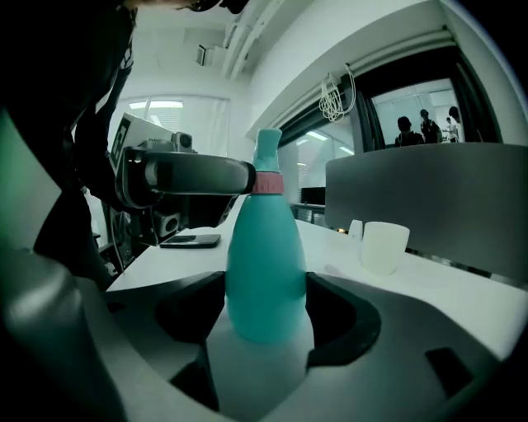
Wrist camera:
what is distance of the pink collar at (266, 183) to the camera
The pink collar at (266, 183) sits about 0.081 m away.
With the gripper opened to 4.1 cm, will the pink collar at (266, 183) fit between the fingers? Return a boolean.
True
